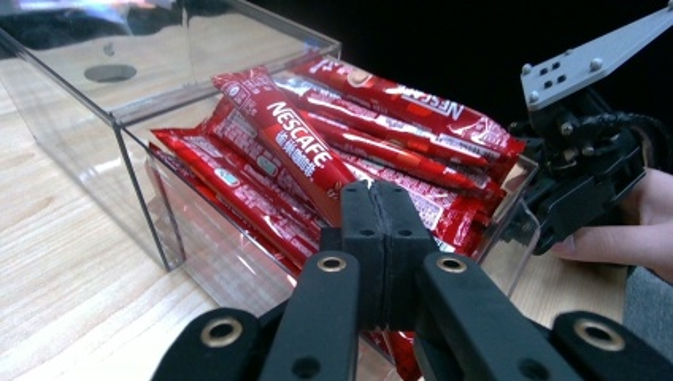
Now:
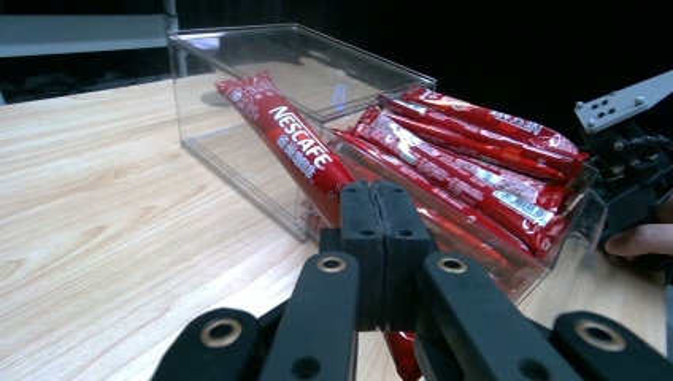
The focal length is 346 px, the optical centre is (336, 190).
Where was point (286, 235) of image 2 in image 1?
[147, 262]
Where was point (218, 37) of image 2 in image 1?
out of view
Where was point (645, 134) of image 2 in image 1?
[602, 110]
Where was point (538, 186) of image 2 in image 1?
[445, 200]
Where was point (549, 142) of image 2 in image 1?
[471, 130]
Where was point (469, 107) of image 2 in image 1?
[370, 81]
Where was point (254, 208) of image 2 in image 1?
[114, 225]
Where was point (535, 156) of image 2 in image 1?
[448, 153]
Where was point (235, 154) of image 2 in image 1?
[76, 159]
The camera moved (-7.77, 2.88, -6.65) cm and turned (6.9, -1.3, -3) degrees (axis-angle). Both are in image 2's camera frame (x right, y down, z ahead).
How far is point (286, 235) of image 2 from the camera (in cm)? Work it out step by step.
In image 1: (147, 262)
Lens distortion: small
Without the rotation = (147, 262) rotated by (-6.9, 1.3, 3) degrees = (147, 295)
Parallax in x = 147 - 286 = -139 px
Pixels from centre = 147 - 336 = -189 px
Depth = (focal length * move right - pixels from centre * move ahead) / parallax = (346 * (-7.77) - (-189) * (-6.65)) / (-139) = (-2688.42 - 1256.85) / (-139) = -3945.27 / (-139) = 28.4 cm
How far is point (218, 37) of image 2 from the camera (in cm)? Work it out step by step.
In image 1: out of view, so can't triangulate
Estimated depth: about 31.2 cm
